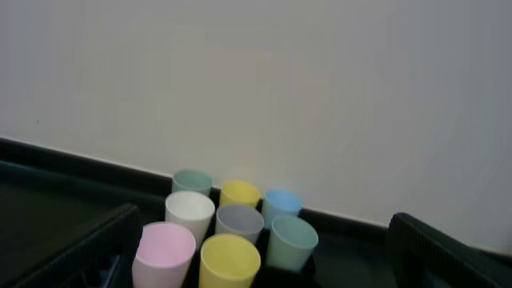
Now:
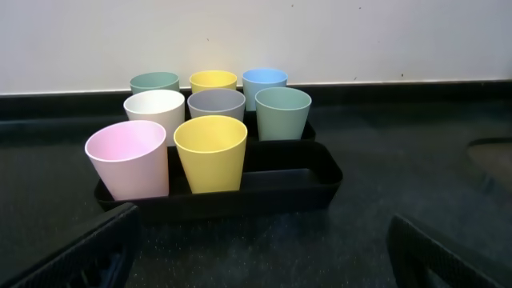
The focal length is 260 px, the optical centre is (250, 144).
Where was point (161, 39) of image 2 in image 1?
[207, 147]
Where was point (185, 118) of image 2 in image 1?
[209, 226]
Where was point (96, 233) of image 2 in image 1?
on the gripper
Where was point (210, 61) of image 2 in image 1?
[241, 173]
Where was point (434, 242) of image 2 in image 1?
on the gripper
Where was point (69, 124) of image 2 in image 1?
[108, 191]
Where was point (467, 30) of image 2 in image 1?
[463, 203]
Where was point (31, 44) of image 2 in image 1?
[108, 125]
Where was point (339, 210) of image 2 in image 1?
out of view
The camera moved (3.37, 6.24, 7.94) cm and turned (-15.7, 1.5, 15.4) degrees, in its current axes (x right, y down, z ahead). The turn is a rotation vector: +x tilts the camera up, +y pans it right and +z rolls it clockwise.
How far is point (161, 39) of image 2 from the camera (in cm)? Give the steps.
Match in image 1: (207, 147)
Lens distortion: small
Corrected for the turn = (207, 147) rotated by (15.7, -1.5, -15.4) degrees = (191, 88)
Disparity in y = 88 − 39 = 49 px
Pixels from centre = 88 − 144 = -56 px
Depth = (focal length × move down − pixels from centre × move ahead) / disparity = (260 × 6.24 − (-56) × 7.94) / 49 = (1622.4 − (-444.64)) / 49 = 2067.04 / 49 = 42.2 cm
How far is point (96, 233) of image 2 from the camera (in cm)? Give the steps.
Match in image 1: it moves with the camera, so can't triangulate
Depth ≈ 7.5 cm
